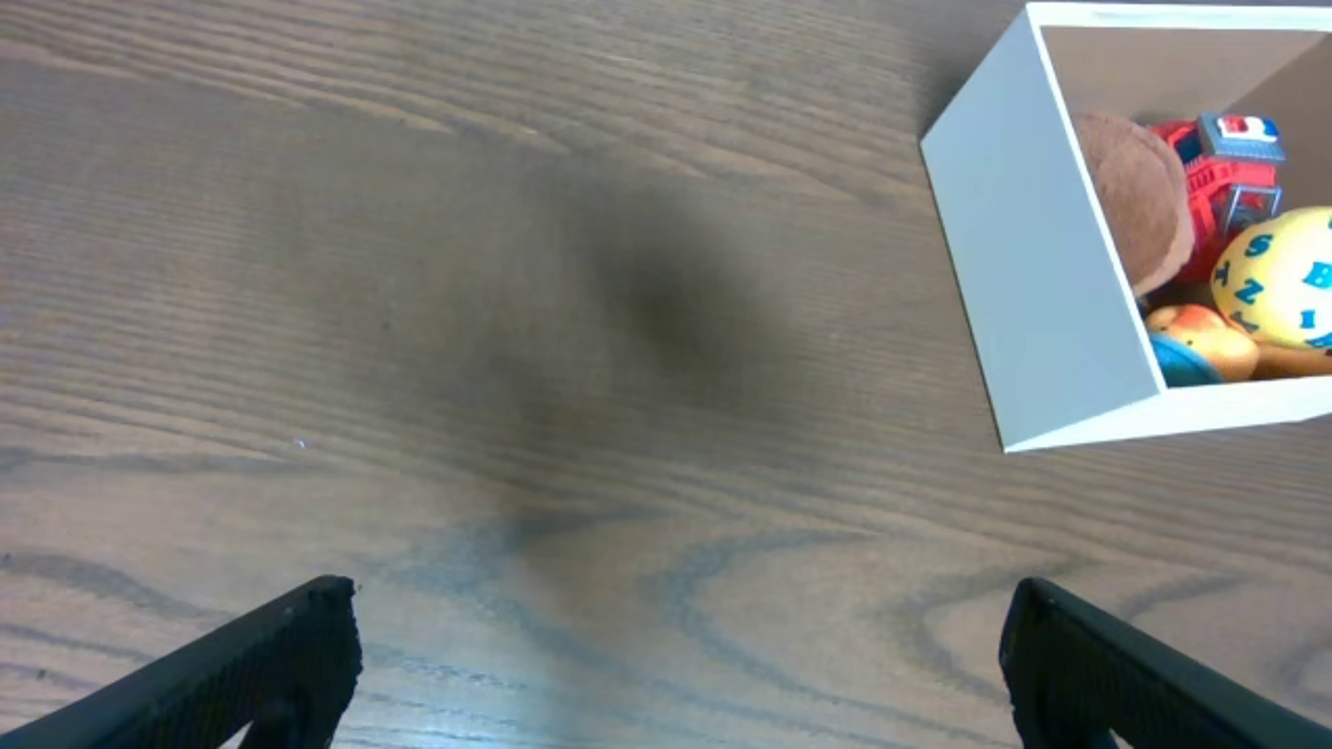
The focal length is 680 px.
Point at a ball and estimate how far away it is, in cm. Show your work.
Location: (1274, 267)
Edge pixels: (1271, 221), (1271, 342)
Span in the image = 342 - 221 = 121 px
True span ≈ 5.4 cm
Distance = focal length * true span / span in the image = 680 * 5.4 / 121 = 30.3 cm
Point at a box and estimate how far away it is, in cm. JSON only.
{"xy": [1154, 63], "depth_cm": 34.5}
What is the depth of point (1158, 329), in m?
0.332
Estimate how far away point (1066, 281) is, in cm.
28.6
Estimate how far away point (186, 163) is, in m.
0.327
